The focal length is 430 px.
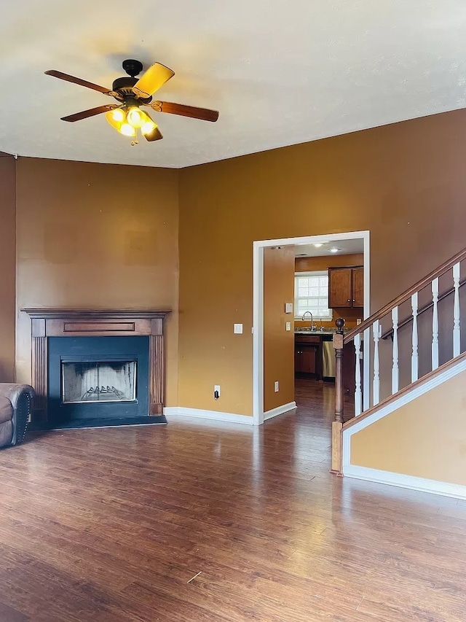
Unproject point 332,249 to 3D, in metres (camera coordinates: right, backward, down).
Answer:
(1.81, -7.82, -1.13)

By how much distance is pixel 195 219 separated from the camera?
5.43 meters

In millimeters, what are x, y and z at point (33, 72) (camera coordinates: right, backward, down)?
(-1505, -3250, -1799)

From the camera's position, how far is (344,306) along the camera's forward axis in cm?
831

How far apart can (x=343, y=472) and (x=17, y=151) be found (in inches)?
189

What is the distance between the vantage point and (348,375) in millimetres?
6852

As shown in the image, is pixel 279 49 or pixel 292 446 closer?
pixel 279 49

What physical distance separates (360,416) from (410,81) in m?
2.64

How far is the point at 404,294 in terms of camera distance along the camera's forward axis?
3.21 meters

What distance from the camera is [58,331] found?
5027 mm

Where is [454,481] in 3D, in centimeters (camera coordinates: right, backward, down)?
(158, -306, 121)

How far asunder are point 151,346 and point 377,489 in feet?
10.3

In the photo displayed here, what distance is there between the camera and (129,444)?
4.30m

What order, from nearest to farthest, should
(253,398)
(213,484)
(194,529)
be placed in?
(194,529) < (213,484) < (253,398)

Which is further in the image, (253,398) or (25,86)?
(253,398)

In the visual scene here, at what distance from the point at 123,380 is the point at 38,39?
3.72m

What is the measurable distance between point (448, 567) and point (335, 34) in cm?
319

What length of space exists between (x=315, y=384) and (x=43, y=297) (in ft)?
15.8

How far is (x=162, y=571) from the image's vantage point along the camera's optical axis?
7.16 ft

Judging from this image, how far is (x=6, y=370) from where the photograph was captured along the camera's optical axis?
16.3ft

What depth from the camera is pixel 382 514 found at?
2.80m

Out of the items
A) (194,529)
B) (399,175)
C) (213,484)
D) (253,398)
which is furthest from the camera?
(253,398)

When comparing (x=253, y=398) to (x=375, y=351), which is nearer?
(x=375, y=351)
